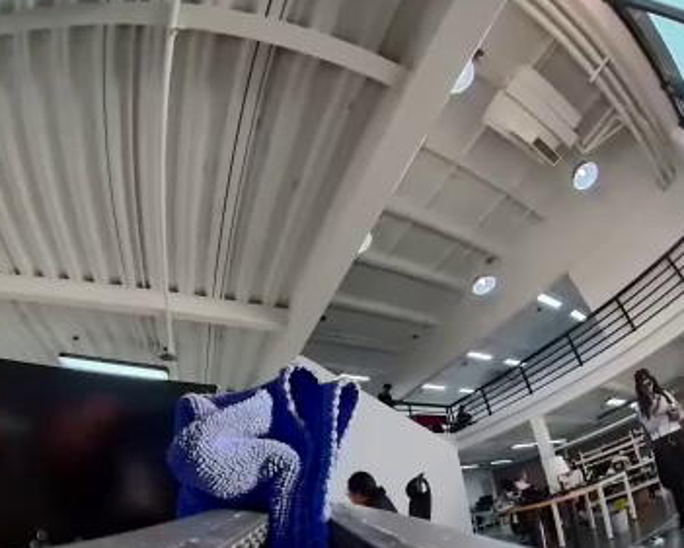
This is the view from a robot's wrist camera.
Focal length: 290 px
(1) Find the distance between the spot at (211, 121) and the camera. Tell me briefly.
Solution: From the viewpoint of this photo, the spot at (211, 121) is 152 cm away.
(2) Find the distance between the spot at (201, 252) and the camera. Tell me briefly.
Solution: From the viewpoint of this photo, the spot at (201, 252) is 209 cm away.
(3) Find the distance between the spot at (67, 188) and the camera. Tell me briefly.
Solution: From the viewpoint of this photo, the spot at (67, 188) is 149 cm away.
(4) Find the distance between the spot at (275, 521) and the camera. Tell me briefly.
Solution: From the viewpoint of this photo, the spot at (275, 521) is 7 cm away.
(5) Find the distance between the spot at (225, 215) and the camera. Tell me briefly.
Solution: From the viewpoint of this photo, the spot at (225, 215) is 191 cm away.
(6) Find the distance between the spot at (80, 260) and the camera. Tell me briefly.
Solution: From the viewpoint of this photo, the spot at (80, 260) is 186 cm away.
